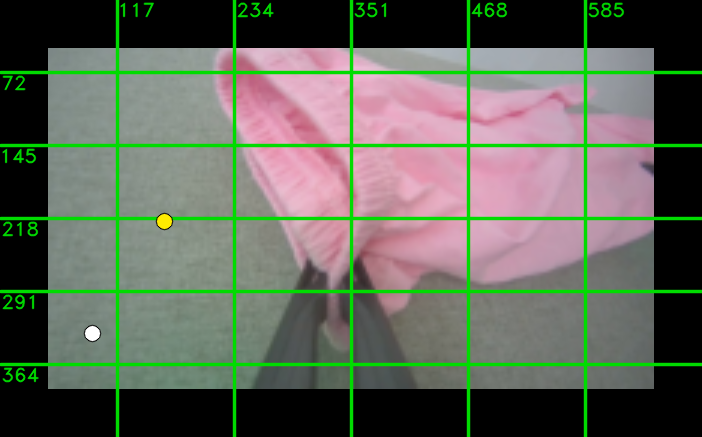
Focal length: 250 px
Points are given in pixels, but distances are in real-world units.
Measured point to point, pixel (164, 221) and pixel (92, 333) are 4.6 centimetres apart.
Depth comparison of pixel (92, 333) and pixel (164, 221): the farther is pixel (164, 221).
